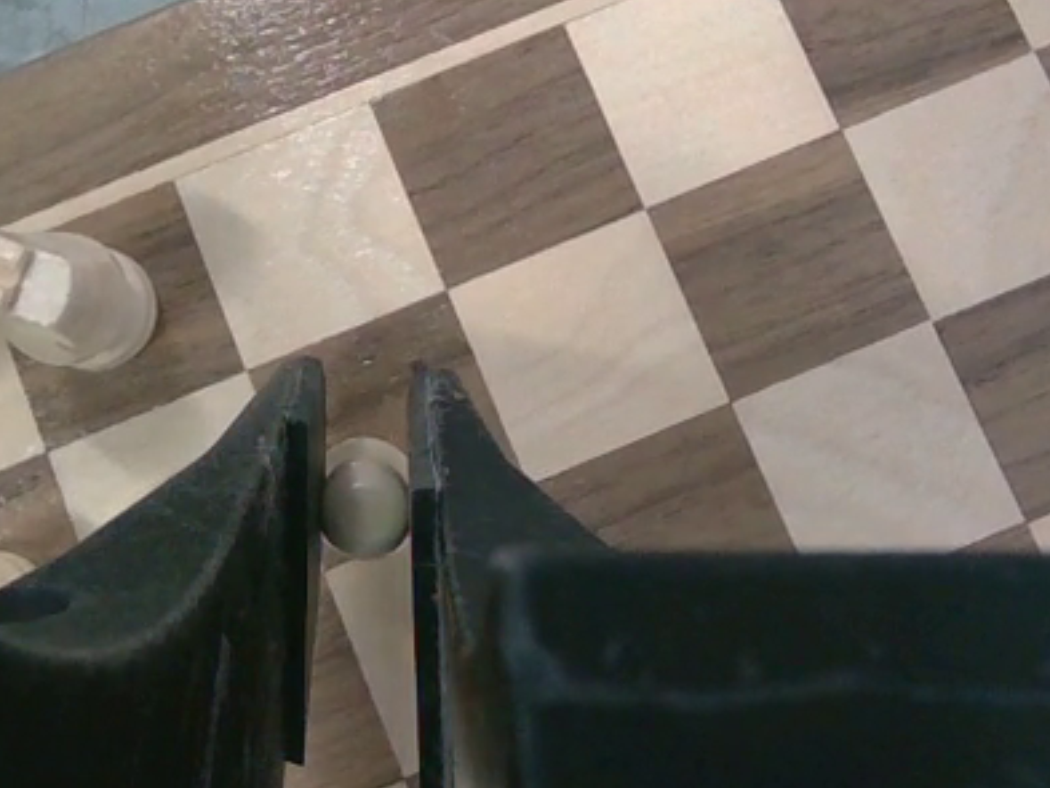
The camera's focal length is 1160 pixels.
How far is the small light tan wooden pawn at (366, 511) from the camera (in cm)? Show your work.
Real size ~ 1.6 cm
Opposite edges: (366, 436), (366, 559)
Size in the image = 559 - 436 = 123 px
Distance from the camera = focal length * real size / size in the image = 1160 * 1.6 / 123 = 15.1 cm
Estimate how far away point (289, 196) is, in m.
0.168
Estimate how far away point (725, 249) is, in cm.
16.5
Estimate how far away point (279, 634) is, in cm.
10.2
